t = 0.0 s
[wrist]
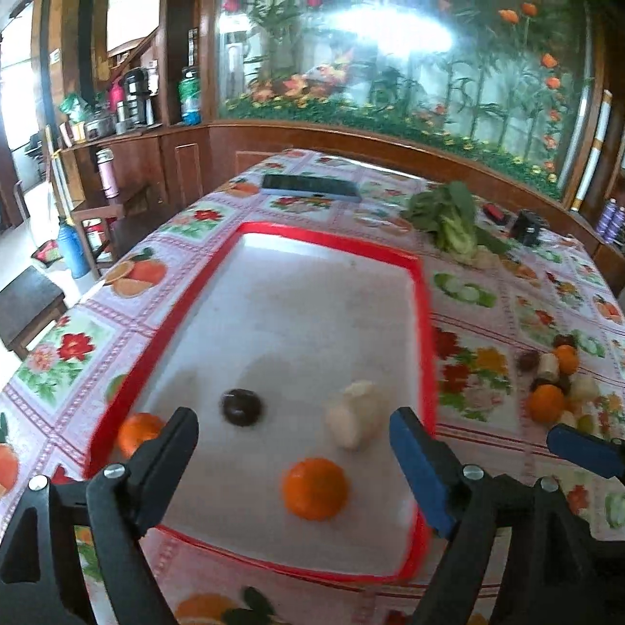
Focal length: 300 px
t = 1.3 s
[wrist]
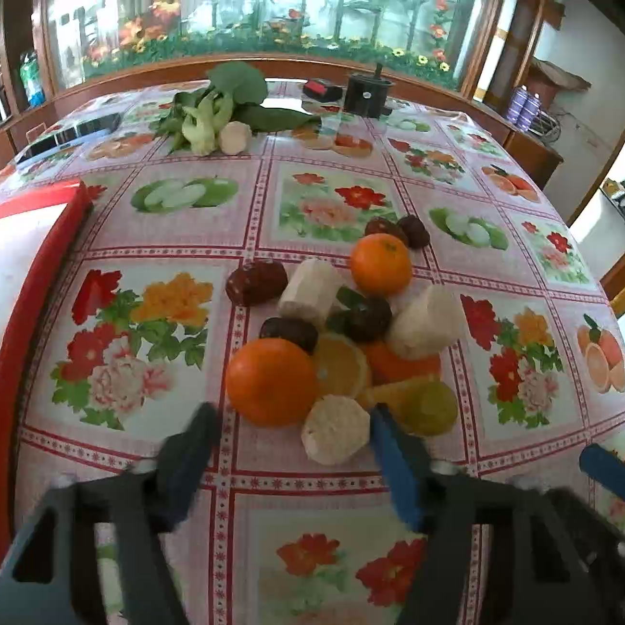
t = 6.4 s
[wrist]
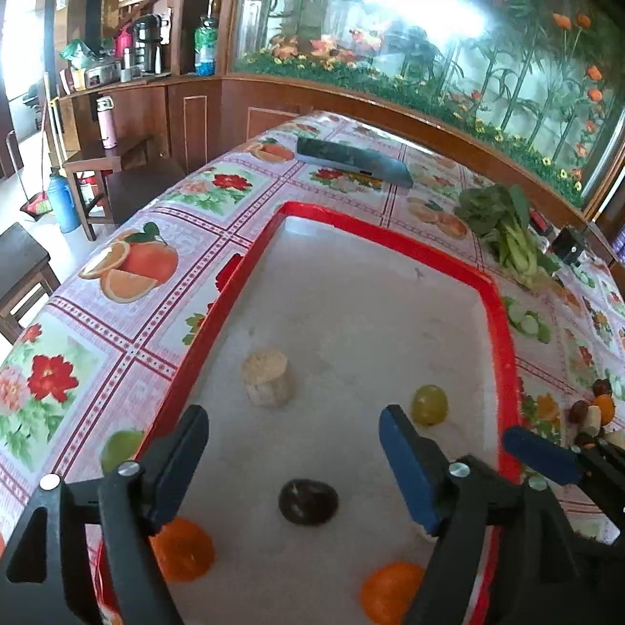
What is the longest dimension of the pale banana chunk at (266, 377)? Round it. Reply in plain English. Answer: Maybe 3 centimeters.
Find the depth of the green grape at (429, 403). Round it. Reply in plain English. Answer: 16 centimeters.
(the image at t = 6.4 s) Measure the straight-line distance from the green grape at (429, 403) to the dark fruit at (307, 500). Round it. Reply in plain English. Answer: Best guess: 9 centimeters.
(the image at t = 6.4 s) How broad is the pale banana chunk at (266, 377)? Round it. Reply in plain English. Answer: 2 centimeters or so.
